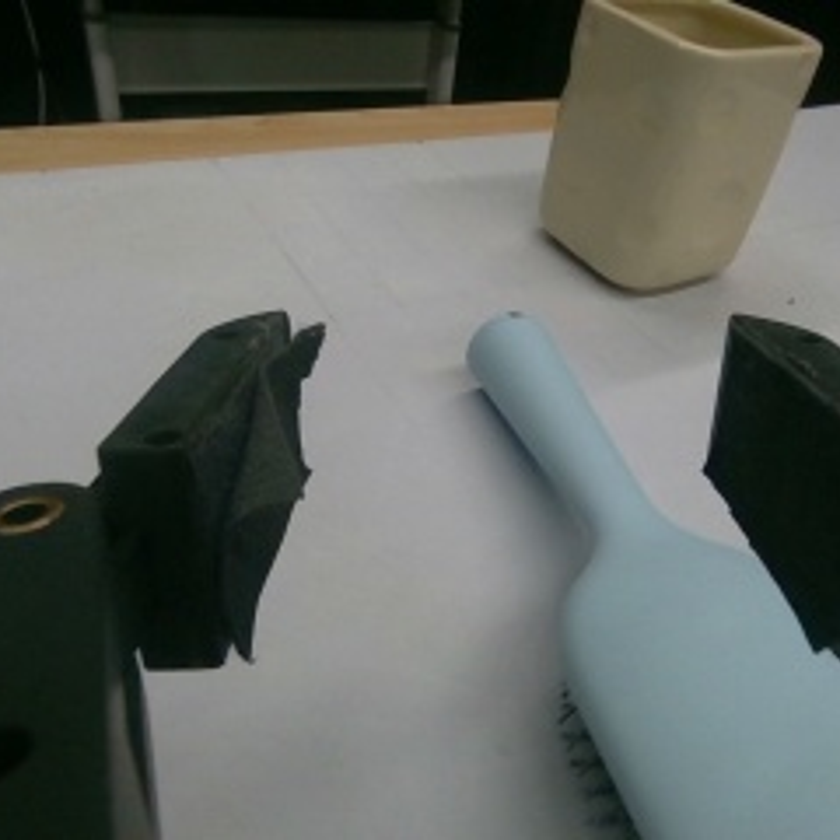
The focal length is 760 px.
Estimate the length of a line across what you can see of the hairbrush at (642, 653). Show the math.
Physical size ≈ 6.2 cm
Edges: (565, 732), (742, 553)
Size in pixels = √((742 − 565)² + (732 − 553)²) = 252 px
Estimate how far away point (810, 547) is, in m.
0.09
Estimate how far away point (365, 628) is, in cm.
20.0
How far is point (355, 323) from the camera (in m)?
0.30
